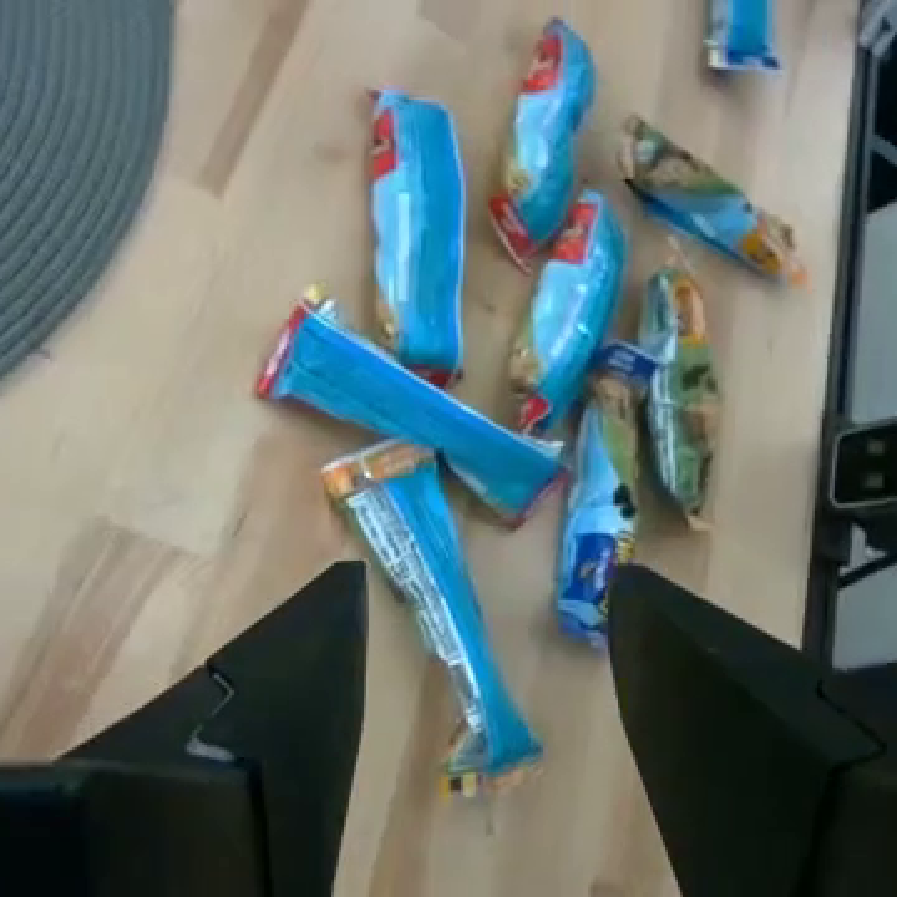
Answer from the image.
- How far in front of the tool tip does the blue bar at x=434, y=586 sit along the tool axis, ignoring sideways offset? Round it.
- About 0.15 metres.
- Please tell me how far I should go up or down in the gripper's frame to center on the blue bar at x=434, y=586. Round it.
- 0.08 metres down.
